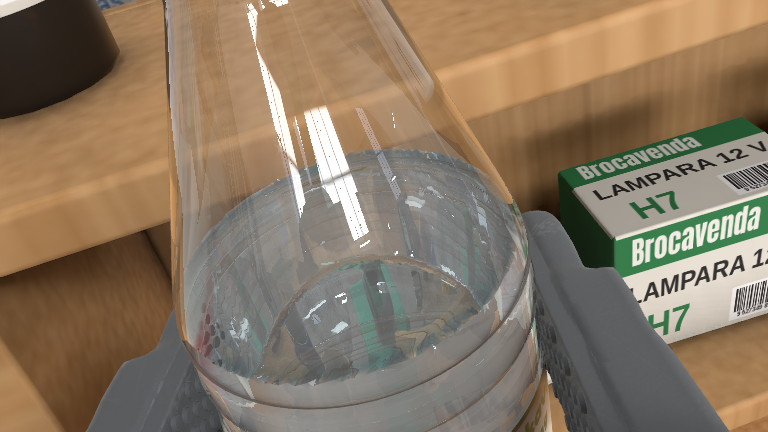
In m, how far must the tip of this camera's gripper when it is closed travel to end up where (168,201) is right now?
0.060

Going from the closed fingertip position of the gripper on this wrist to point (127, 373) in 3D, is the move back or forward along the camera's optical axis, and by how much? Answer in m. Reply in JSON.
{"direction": "back", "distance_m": 0.033}

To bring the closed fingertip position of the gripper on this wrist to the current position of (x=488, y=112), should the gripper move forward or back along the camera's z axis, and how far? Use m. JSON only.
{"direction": "forward", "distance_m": 0.030}

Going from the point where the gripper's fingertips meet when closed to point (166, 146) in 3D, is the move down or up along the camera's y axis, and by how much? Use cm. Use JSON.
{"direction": "up", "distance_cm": 3.3}

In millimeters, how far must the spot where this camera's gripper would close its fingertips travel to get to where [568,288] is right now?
52

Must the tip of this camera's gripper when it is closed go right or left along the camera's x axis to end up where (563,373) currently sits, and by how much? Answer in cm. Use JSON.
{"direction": "right", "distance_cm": 3.1}

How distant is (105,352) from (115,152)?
4.03 inches

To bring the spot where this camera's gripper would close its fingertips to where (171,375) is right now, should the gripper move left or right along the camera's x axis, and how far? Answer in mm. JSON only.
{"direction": "left", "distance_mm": 35}

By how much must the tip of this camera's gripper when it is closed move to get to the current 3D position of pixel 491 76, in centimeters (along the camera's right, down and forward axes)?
(3.1, -5.2, 2.4)

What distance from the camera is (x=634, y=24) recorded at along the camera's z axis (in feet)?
0.588

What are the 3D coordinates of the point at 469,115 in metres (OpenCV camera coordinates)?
(0.023, -0.027, 0.181)

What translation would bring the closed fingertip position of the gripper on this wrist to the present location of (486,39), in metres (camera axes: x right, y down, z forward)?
(0.030, -0.064, 0.030)

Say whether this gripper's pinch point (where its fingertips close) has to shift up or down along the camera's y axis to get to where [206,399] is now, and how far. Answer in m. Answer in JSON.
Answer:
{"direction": "down", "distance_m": 0.018}

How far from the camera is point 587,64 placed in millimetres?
182

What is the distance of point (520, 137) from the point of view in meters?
0.382

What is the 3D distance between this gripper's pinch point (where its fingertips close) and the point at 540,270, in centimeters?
4.4

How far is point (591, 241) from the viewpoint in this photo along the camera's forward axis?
313mm

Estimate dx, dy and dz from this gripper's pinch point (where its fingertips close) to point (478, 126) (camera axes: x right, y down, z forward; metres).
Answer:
(0.055, -0.065, 0.219)

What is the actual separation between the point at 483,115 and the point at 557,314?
0.086m

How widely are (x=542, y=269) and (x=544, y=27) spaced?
0.086 meters
